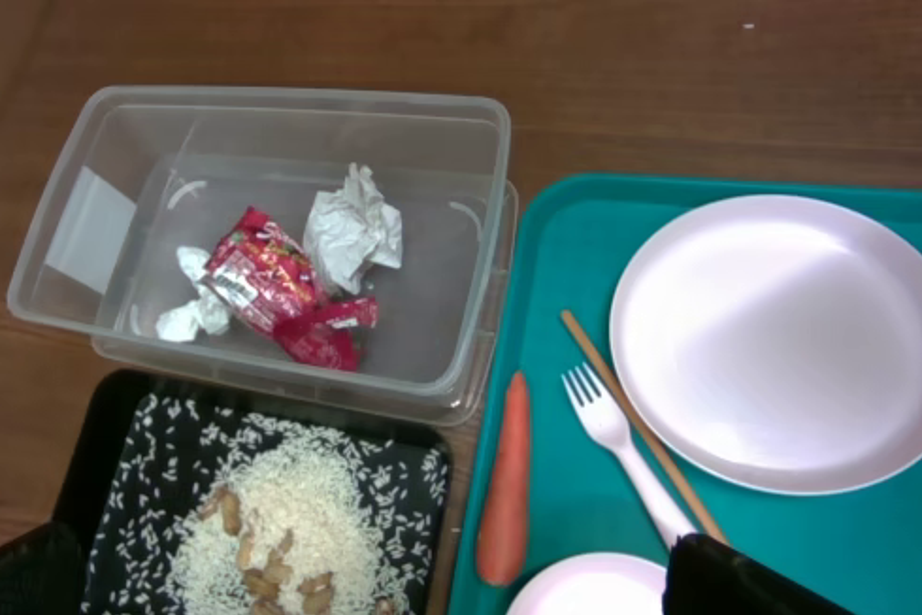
Input: If the gripper moves left in the camera's view, relative to the orange carrot is it heading toward it or away from it?
Output: away from it
Input: If a hand at the photo's centre reaches for the teal tray at (875, 546), does it go right or left?
Output: right
